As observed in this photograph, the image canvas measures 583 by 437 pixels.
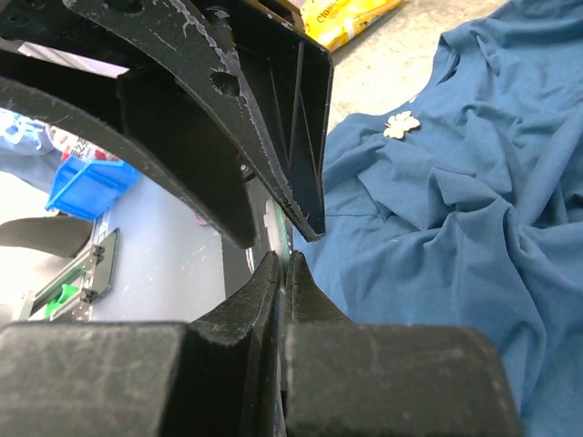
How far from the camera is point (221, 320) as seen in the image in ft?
0.25

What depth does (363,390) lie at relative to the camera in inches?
1.18

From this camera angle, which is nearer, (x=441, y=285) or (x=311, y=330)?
(x=311, y=330)

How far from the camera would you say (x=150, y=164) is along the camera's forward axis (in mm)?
141

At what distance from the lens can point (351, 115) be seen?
1.551ft

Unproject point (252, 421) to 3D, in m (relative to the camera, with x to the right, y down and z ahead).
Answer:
(-0.009, 0.039, 0.068)

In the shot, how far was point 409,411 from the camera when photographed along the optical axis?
1.14 inches

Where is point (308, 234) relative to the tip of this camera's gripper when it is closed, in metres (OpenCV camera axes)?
(0.009, -0.011, 0.003)

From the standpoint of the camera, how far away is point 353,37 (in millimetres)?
586

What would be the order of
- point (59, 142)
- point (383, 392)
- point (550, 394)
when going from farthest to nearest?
point (59, 142)
point (550, 394)
point (383, 392)

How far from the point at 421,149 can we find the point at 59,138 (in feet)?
2.67

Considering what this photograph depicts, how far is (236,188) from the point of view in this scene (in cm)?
17.1

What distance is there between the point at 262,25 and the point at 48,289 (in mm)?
993

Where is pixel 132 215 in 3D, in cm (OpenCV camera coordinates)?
(-37.8, -0.3, 81.1)

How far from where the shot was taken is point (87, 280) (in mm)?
783

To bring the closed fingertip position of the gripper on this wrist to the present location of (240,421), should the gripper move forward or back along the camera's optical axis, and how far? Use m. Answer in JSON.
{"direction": "back", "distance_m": 0.089}

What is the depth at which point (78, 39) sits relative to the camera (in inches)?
4.45

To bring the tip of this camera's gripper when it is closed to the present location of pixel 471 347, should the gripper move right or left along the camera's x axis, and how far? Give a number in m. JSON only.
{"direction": "right", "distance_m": 0.021}

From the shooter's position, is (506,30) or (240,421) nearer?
(240,421)

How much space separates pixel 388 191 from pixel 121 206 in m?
0.74

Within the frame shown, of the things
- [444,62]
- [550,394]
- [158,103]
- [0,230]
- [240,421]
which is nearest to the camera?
[240,421]

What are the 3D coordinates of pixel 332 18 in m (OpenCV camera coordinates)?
(0.056, -0.323, 0.581)

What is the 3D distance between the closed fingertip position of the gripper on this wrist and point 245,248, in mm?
36

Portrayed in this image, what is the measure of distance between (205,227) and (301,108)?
1.575 feet

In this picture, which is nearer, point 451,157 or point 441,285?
point 441,285

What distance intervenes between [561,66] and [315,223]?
1.123 feet

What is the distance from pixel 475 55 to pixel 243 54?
1.219 ft
